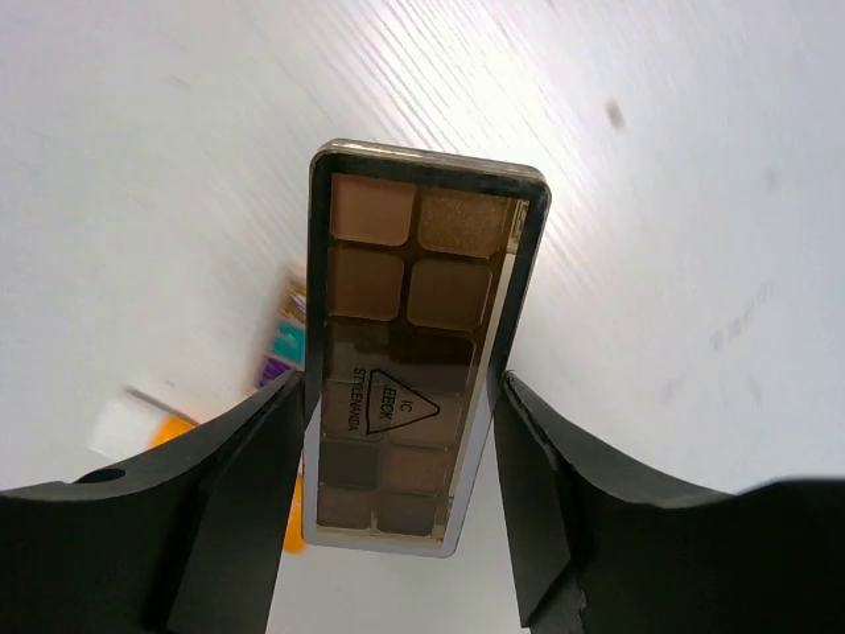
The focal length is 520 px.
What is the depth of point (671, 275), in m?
0.231
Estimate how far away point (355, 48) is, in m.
0.214
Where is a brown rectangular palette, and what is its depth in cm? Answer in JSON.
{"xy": [424, 238], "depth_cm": 11.7}
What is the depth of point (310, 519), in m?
0.164
